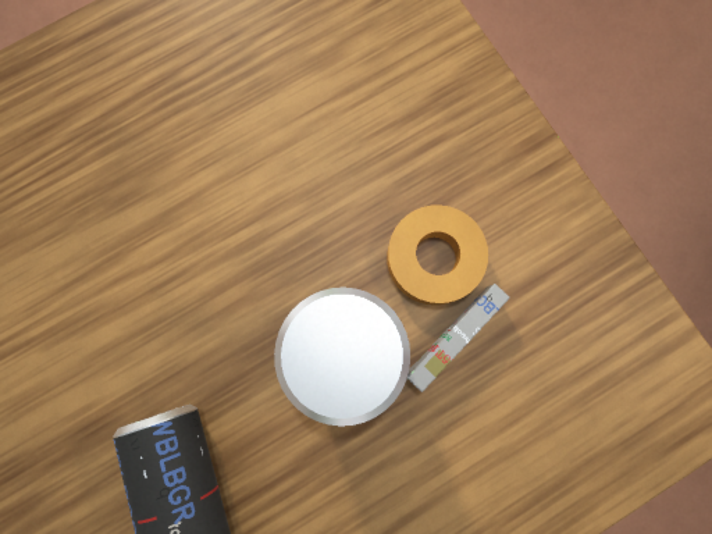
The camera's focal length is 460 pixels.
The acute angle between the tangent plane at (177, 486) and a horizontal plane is 30 deg.
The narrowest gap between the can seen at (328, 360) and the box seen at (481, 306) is 1 cm.
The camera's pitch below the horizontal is 81 deg.
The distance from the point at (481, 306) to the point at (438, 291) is 3 cm.
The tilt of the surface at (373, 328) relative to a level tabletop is 0 deg.
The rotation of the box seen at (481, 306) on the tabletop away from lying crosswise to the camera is 46 deg.
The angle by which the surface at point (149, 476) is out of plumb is 90 deg.
